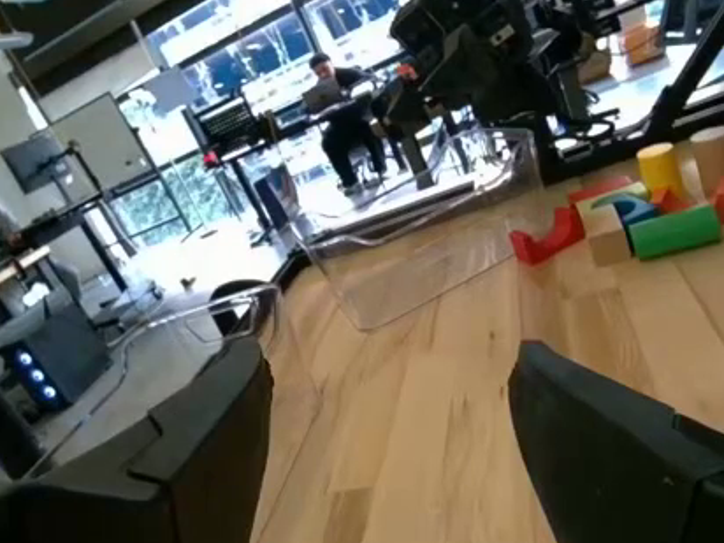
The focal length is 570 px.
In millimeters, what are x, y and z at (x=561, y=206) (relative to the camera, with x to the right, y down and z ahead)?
(209, -68, 609)

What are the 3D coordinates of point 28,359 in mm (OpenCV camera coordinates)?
(-1767, 466, 2922)

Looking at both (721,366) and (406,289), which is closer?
(721,366)

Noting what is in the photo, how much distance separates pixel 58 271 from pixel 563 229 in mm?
3507

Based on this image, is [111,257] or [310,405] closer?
[310,405]

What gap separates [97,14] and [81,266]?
5.993 ft

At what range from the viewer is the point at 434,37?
1.870ft

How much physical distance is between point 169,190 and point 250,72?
1.026 meters

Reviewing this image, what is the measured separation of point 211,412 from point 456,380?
0.370 meters

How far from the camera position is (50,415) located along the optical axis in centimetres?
298.4

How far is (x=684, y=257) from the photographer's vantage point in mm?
432

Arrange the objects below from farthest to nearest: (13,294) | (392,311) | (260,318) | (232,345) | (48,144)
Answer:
(48,144), (13,294), (260,318), (232,345), (392,311)

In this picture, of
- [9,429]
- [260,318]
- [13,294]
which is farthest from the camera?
[13,294]

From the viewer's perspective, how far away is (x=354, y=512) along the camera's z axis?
35.4 centimetres

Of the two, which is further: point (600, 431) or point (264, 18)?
point (264, 18)

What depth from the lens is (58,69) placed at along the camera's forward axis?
406.6 cm

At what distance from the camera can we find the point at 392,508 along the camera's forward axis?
0.343m

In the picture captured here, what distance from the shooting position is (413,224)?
0.772m

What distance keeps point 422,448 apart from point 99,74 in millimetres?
4484

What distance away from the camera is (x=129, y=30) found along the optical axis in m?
4.029

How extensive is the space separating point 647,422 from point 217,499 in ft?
0.183

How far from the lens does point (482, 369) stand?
0.424m

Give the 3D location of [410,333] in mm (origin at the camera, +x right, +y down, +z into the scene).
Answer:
(43, 56, 521)
